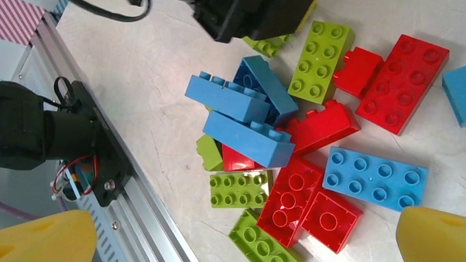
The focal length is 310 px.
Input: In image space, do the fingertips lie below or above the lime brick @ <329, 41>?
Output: The fingertips appear below the lime brick @ <329, 41> in the frame.
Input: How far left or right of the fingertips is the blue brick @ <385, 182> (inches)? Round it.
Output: Something like 4 inches to the right.
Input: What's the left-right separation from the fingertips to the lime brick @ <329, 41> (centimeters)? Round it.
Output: It comes to 7 centimeters to the right.
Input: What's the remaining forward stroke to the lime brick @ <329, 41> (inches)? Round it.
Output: Looks like 7 inches.
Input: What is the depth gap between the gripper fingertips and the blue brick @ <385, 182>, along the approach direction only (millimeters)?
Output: Approx. 93 millimeters.
